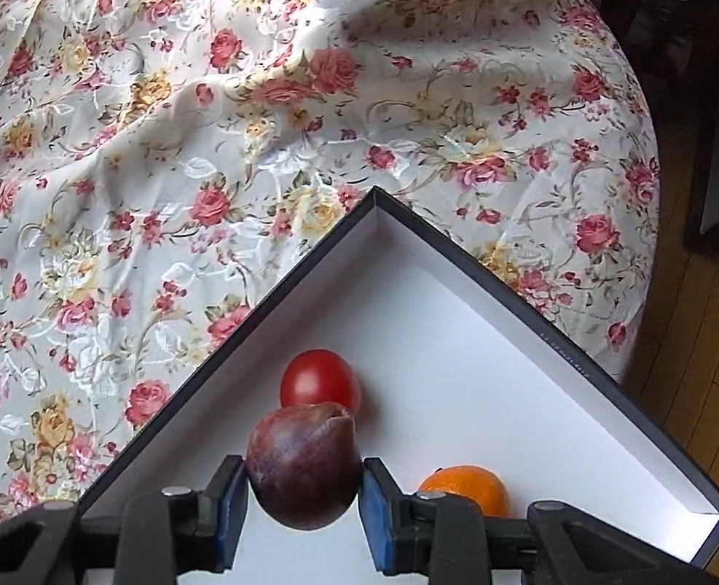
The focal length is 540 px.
Input: Which is at less depth: point (330, 384) or point (682, 353)?
Output: Point (330, 384)
Input: How far apart, point to point, are point (161, 87) and point (330, 384)? (Unit: meters)
Output: 0.225 m
Input: Range to point (429, 112)? (Unit: meters)
Output: 0.282 m
